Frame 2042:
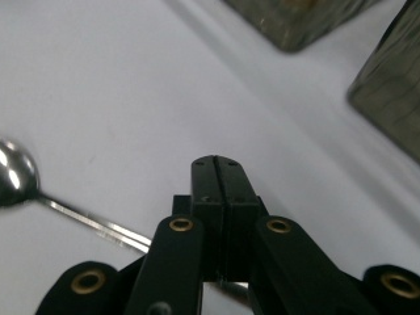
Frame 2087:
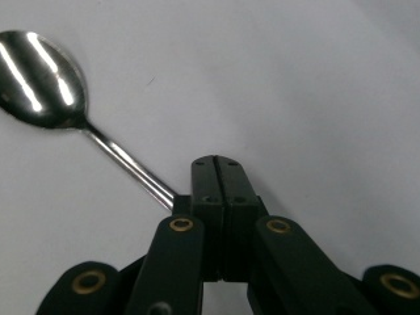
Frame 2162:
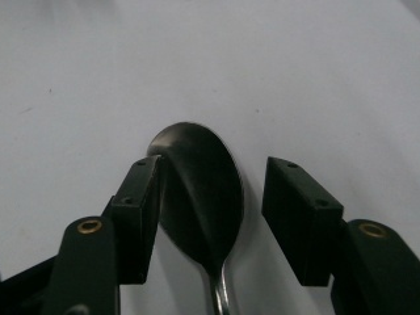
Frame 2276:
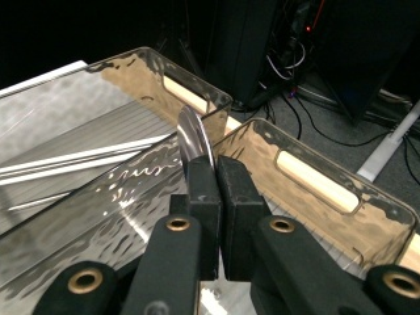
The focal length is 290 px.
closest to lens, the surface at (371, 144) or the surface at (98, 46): The surface at (98, 46)
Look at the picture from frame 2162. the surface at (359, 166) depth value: 12 cm
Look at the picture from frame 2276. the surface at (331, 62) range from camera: 154 cm
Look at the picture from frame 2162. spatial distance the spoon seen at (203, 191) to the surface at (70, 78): 10 cm
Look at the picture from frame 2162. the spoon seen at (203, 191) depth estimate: 9 cm
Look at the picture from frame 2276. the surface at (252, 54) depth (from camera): 126 cm
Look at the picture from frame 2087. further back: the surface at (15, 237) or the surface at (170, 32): The surface at (170, 32)
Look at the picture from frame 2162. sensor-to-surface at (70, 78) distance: 14 cm
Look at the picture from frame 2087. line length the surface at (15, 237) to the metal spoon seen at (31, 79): 6 cm
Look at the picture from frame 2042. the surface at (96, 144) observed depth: 15 cm
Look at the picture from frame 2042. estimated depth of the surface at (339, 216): 14 cm
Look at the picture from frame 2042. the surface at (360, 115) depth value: 16 cm
